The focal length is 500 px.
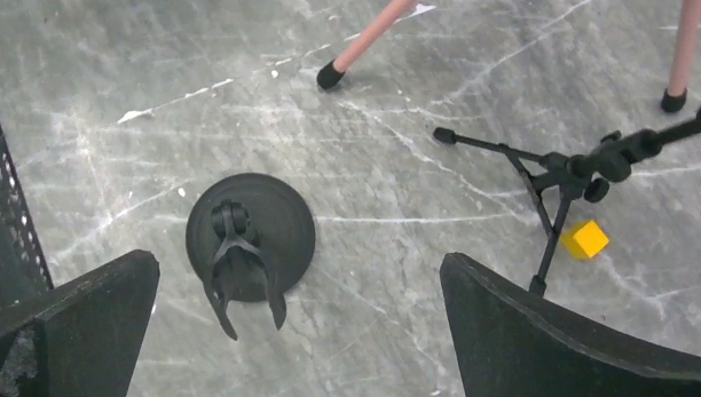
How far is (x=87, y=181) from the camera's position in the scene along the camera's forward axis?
0.437 meters

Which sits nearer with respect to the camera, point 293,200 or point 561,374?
point 561,374

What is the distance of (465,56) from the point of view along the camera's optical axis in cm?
50.1

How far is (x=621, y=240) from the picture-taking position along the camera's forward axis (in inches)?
19.34

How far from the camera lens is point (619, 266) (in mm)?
487

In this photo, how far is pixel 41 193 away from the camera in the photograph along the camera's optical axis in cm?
43.0

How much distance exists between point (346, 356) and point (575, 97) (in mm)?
337

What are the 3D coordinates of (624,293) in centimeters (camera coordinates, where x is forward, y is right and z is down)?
(48.3, 25.6, 8.9)

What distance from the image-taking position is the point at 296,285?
1.465 feet

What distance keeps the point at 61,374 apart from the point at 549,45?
52.8cm

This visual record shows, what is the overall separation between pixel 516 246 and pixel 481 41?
0.672 ft

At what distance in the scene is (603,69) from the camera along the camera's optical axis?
0.517 meters

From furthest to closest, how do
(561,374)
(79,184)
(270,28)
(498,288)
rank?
(270,28) → (79,184) → (498,288) → (561,374)

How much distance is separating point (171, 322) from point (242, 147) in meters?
0.170

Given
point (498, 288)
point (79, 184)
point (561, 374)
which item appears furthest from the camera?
point (79, 184)

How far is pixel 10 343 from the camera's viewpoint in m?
0.076

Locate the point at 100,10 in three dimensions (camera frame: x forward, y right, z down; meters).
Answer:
(0.462, -0.242, -0.182)

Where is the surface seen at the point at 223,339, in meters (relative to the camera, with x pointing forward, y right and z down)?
(0.431, -0.113, 0.124)

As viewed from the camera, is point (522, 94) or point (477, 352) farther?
point (522, 94)

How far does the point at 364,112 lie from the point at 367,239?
121 millimetres

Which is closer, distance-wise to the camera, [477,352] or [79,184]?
[477,352]

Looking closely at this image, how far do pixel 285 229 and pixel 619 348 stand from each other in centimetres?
37.5

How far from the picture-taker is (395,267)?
0.460 meters
